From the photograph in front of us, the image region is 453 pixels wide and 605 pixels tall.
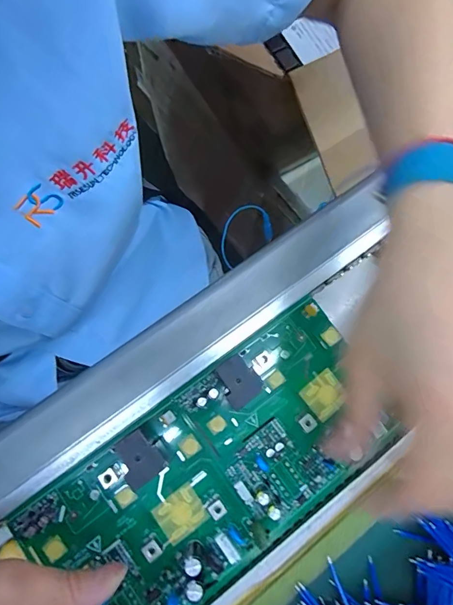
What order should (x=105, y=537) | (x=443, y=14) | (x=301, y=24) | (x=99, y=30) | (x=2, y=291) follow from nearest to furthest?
(x=99, y=30) < (x=443, y=14) < (x=2, y=291) < (x=105, y=537) < (x=301, y=24)

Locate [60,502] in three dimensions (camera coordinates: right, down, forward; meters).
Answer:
(-0.110, 0.134, 0.254)

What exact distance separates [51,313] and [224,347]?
0.122 metres

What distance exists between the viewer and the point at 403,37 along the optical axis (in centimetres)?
19.5

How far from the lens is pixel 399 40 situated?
0.645 ft

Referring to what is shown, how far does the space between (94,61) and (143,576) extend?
29.6 cm

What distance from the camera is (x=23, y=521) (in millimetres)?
251

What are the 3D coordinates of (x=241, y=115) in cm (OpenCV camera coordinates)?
(2.1, -24.2, 48.8)

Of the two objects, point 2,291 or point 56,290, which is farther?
point 56,290

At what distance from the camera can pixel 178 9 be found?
0.195 meters

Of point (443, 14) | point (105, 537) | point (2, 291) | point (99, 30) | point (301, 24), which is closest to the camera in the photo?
point (99, 30)

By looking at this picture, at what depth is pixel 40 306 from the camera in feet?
0.832

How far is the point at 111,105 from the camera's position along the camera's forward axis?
18.7 cm

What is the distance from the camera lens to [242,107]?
47.6 cm

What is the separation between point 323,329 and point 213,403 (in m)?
0.100

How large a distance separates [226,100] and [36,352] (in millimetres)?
392

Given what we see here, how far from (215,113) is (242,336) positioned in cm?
41.9

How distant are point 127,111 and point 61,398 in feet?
0.605

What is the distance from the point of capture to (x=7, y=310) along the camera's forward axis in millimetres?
233

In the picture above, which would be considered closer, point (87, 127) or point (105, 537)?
point (87, 127)

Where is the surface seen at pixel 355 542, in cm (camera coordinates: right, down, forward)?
(8.6, 15.9, 24.1)

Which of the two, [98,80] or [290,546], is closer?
[98,80]

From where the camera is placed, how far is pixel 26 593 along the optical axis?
6.94 inches
